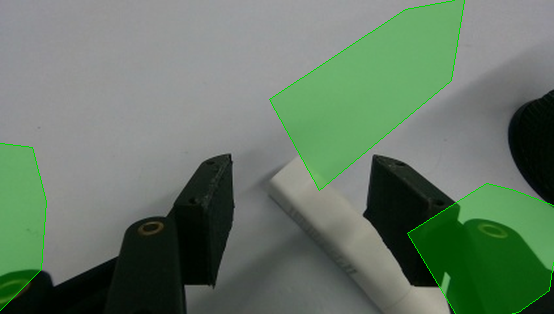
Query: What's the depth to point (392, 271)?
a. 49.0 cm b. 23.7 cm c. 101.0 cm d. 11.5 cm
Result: d
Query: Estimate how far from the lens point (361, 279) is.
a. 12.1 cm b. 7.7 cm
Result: a
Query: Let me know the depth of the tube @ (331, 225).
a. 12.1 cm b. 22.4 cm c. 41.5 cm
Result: a
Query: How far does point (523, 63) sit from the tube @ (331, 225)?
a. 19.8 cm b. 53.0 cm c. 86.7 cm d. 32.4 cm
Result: a
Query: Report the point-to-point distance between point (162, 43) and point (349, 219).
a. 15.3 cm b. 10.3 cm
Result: a
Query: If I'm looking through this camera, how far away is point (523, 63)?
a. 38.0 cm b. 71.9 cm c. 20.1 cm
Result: c
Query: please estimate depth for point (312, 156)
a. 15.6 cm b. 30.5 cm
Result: a
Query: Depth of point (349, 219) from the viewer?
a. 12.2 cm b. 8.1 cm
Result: a
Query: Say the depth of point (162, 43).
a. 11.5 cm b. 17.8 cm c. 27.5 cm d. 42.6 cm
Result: b
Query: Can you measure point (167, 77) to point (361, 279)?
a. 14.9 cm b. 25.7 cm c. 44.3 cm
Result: a
